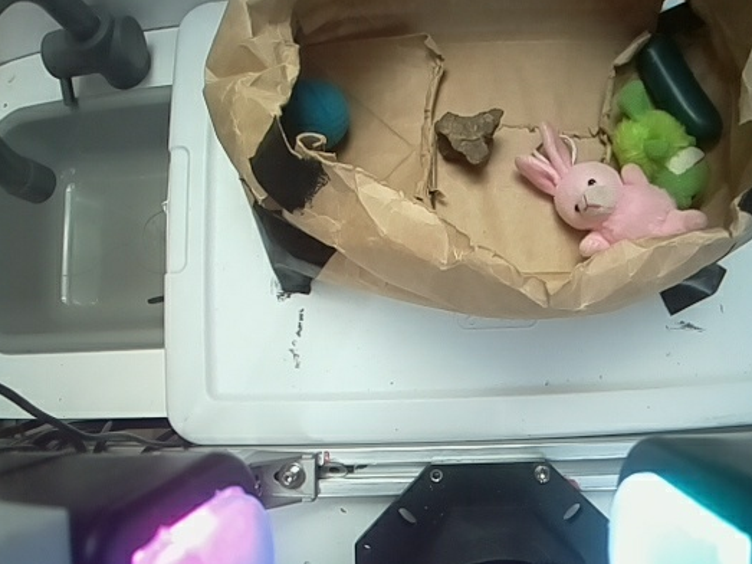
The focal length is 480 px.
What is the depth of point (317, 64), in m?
0.30
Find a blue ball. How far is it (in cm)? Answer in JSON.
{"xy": [318, 107], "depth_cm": 26.0}
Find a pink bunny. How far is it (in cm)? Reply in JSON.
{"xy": [601, 203], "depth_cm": 24.7}
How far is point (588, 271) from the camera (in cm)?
15.9
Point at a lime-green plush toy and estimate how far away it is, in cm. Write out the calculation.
Pixel: (650, 138)
Edges: (624, 116), (696, 194)
Span in pixels = √((696 - 624)² + (194 - 116)²) = 106 px
Real span ≈ 6.0 cm
Depth = focal length · real span / span in pixels = 480 · 6.0 / 106 = 27.2 cm
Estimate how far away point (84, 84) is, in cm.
32.8
